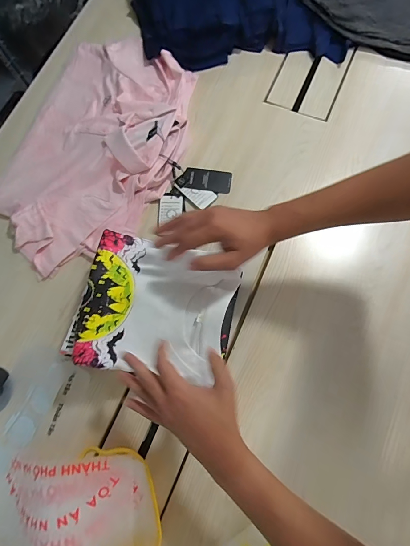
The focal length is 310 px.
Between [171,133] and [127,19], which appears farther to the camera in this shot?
[127,19]

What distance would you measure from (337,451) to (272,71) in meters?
0.805

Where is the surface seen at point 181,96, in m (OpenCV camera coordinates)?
(-0.051, -0.392, 0.704)

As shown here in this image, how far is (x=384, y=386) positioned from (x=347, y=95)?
620 millimetres

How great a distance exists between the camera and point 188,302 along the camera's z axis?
513mm

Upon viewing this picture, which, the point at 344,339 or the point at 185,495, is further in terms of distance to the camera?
the point at 344,339

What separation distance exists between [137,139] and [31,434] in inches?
23.26

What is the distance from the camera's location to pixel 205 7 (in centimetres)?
68.9

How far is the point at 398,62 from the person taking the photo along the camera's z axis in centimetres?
70.5

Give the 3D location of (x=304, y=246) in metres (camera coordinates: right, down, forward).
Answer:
(0.193, -0.050, 0.602)

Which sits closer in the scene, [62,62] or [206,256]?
[206,256]

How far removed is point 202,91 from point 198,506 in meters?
0.814

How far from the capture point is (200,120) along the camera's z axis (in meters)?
0.686

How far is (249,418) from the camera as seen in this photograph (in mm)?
528

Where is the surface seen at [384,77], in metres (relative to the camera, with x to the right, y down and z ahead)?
(0.406, -0.442, 0.706)

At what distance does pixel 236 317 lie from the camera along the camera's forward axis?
0.579 meters

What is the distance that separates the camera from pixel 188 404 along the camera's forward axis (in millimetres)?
379

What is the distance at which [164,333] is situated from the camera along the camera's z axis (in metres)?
0.508

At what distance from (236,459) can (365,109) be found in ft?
2.421

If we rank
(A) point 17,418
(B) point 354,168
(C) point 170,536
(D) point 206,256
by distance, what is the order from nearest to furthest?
(D) point 206,256
(C) point 170,536
(A) point 17,418
(B) point 354,168

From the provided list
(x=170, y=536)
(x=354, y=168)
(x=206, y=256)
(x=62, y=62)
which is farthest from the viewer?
(x=62, y=62)

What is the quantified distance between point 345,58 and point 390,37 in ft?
0.338

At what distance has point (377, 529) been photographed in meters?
0.475
